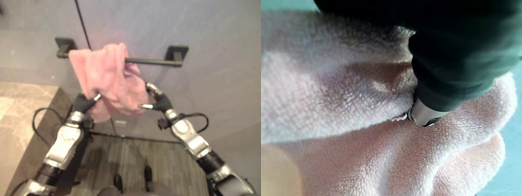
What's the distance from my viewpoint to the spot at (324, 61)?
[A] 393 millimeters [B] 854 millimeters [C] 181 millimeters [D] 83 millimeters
D

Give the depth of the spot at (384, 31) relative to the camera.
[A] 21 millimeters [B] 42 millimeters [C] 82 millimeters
C

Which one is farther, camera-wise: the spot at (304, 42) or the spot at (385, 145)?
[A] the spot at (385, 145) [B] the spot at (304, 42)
A

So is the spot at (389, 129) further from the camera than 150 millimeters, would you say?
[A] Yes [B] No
B

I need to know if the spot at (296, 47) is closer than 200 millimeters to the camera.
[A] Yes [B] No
A

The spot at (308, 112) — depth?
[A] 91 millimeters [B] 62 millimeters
A

